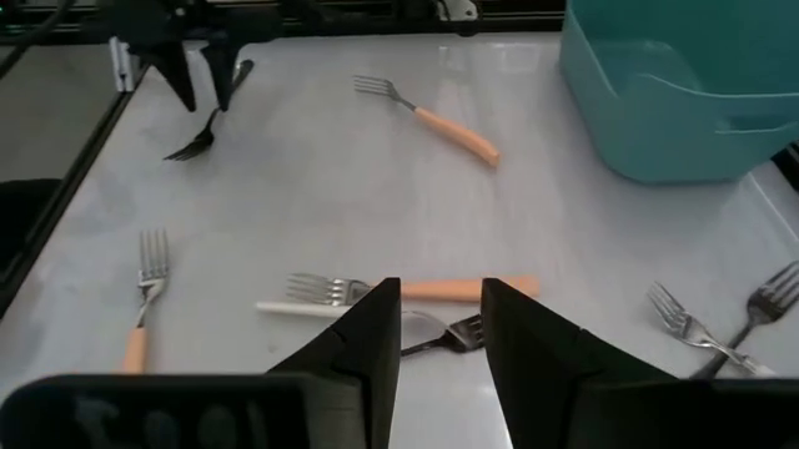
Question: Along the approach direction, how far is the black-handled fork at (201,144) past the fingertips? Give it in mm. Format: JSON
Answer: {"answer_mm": 345}

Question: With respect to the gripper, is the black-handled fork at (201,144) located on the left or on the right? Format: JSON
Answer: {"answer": "left"}

